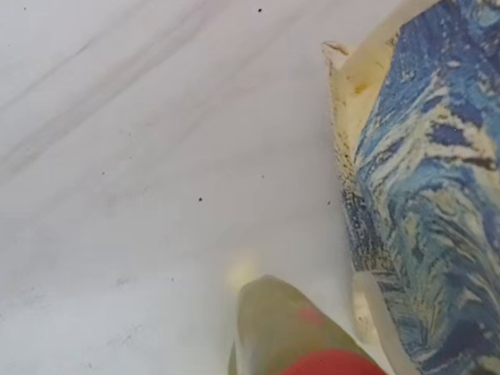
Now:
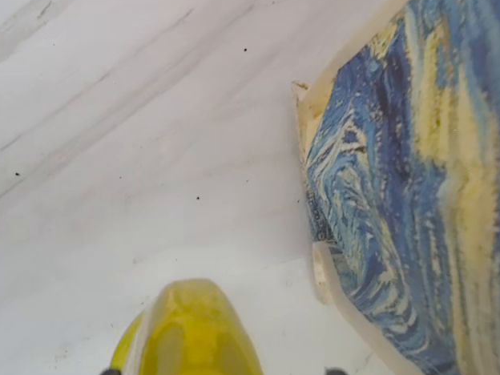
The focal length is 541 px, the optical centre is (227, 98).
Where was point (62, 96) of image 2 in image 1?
[35, 72]
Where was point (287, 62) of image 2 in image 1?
[312, 25]
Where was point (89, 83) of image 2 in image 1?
[67, 55]
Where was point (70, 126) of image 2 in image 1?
[42, 108]
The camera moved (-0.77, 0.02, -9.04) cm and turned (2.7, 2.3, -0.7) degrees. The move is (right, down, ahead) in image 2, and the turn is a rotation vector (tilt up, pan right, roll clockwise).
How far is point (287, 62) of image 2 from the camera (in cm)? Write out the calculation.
Match in image 1: (312, 25)
Lens distortion: small, but non-square pixels can throw off triangulation
Depth by eye ~ 46.2 cm
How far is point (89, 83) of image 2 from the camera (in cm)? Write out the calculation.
Match in image 1: (67, 55)
Lens distortion: small
With the camera's turn undone = (67, 55) rotated by (-2.7, -2.3, 0.7) degrees = (44, 78)
Parallax in x = 44 - 89 = -45 px
Pixels from centre = 44 - 227 = -183 px
Depth = (focal length * move right - pixels from centre * move ahead) / parallax = (541 * (-0.77) - (-183) * (-9.04)) / (-45) = (-416.57 - 1654.32) / (-45) = -2070.89 / (-45) = 46.0 cm
